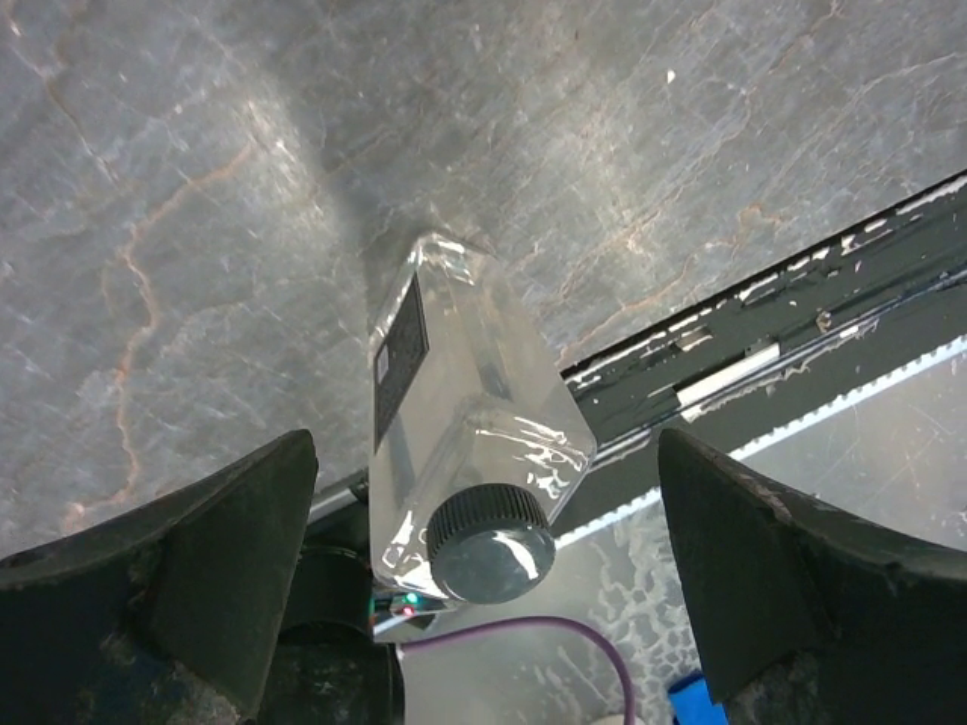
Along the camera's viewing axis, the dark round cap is 0.155m out.
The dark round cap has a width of 0.032m.
